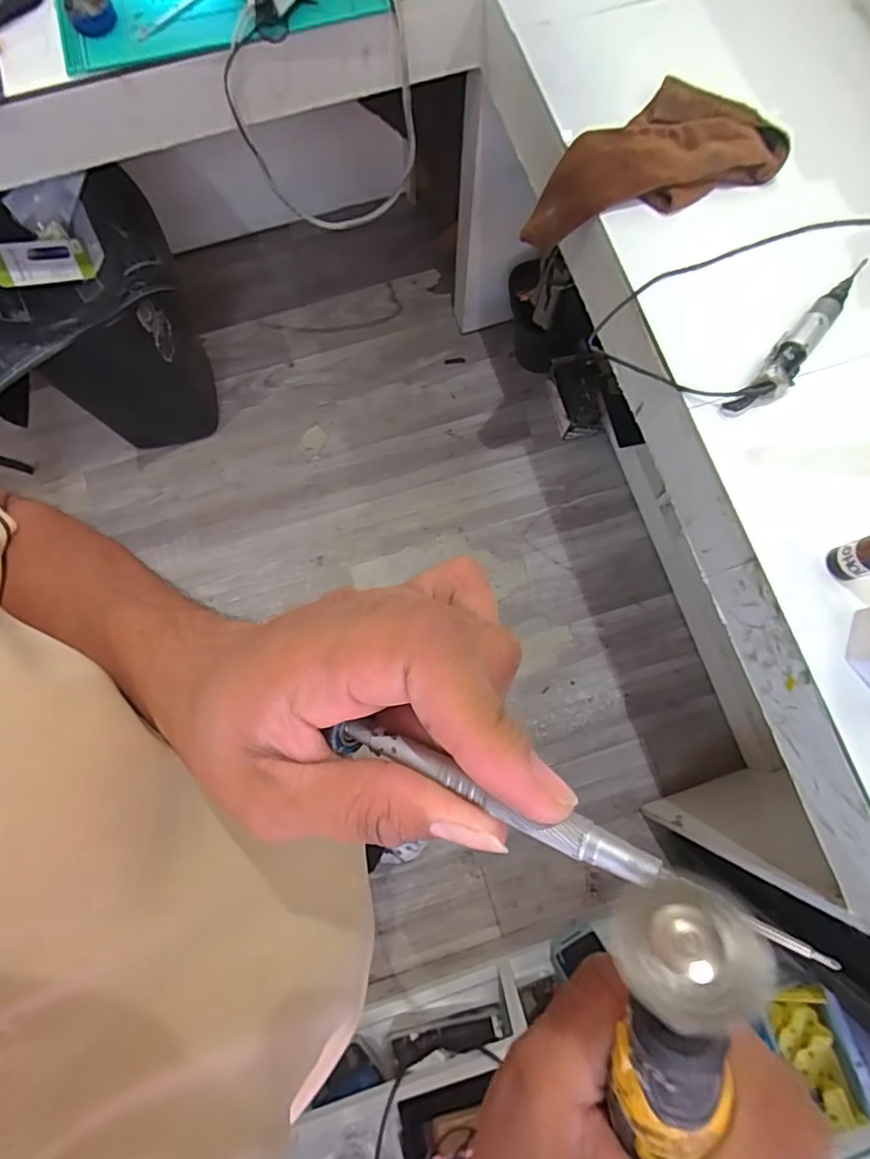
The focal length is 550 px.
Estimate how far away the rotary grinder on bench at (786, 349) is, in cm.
63.7
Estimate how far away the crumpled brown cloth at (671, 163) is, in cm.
71.1
